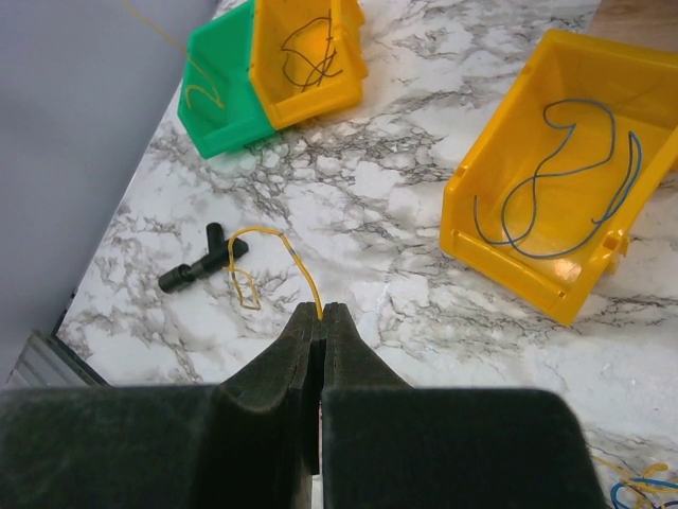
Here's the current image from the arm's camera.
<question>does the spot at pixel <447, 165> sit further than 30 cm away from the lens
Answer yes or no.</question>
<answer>yes</answer>
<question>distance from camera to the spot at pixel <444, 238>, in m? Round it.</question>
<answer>approx. 0.35 m</answer>
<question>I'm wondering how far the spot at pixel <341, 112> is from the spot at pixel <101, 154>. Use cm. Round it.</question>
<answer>approx. 45 cm</answer>
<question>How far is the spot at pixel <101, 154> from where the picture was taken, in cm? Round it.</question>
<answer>approx. 70 cm</answer>
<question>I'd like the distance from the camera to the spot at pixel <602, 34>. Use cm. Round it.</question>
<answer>approx. 37 cm</answer>
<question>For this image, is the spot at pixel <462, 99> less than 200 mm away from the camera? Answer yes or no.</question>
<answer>no</answer>
